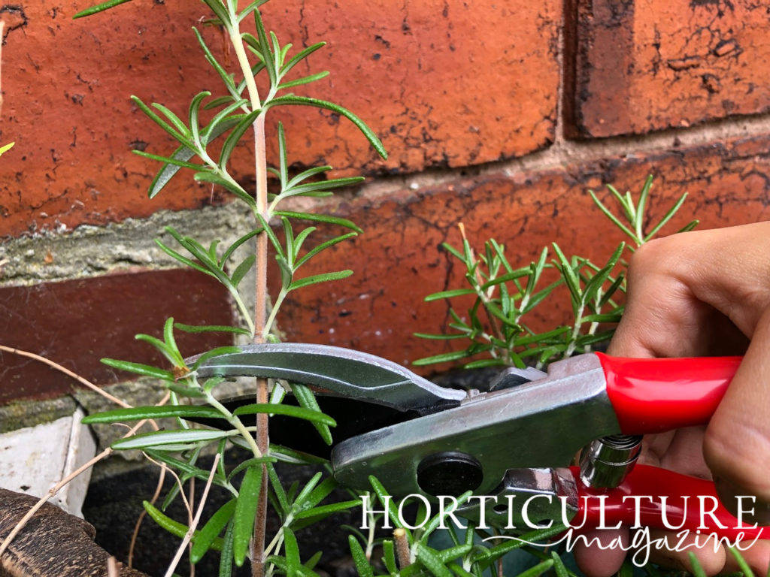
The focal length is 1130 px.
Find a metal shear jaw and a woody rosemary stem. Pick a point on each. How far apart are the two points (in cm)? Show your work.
Metal shear jaw: at (334, 373), depth: about 22.2 cm
Woody rosemary stem: at (260, 291), depth: about 22.8 cm
Gap in the image plane: about 2.2 cm
Depth gap = 22.8 - 22.2 = 0.6 cm
Straight-line distance = sqrt(gap in the image plane^2 + depth gap^2) = sqrt(2.2^2 + 0.6^2) = 2.3 cm
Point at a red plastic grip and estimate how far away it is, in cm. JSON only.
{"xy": [665, 391], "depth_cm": 22.6}
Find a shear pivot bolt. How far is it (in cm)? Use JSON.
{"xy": [449, 474], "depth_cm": 23.1}
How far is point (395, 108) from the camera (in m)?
0.295
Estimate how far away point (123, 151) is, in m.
0.280
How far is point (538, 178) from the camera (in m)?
0.319
